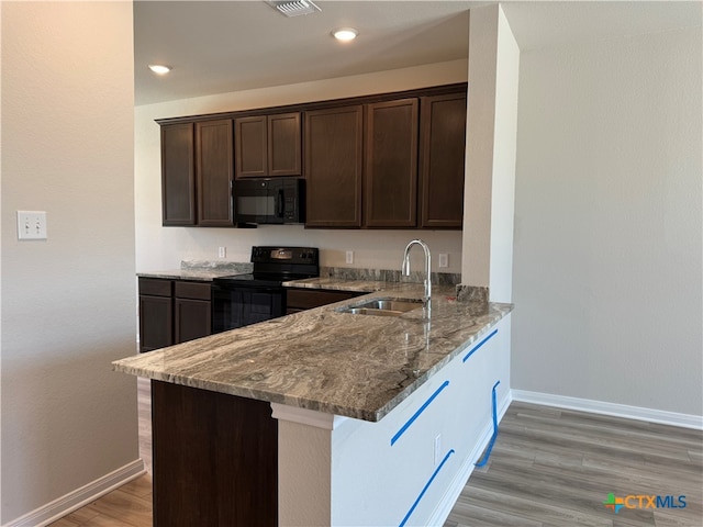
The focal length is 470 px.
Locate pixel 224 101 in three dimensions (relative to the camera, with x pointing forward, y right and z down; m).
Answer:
(4.82, -1.29, -1.65)

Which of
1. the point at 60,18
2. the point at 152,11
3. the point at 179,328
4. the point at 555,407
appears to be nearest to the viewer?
the point at 60,18

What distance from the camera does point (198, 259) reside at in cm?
506

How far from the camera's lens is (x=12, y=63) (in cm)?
191

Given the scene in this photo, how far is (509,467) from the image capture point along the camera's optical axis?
261cm

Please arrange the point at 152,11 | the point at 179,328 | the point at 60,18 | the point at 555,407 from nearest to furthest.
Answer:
the point at 60,18 < the point at 152,11 < the point at 555,407 < the point at 179,328

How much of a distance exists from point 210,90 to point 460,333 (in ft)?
12.7

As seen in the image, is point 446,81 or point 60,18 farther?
point 446,81

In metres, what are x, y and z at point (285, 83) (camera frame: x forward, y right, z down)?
(4.45, -0.63, -1.69)

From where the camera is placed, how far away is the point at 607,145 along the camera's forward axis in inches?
130

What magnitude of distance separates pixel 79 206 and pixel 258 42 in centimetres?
188

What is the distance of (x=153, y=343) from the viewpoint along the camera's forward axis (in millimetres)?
4547

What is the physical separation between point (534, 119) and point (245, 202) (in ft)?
8.19

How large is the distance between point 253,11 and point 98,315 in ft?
6.53

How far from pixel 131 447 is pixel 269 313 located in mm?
1516

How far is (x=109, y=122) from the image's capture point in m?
2.32

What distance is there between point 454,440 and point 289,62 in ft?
10.1

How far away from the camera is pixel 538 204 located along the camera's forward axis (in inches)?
139

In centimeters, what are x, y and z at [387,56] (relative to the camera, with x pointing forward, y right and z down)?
(367, 28, -161)

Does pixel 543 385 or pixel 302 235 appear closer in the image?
pixel 543 385

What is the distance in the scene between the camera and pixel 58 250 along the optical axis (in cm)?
212

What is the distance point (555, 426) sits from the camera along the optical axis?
3.17 metres
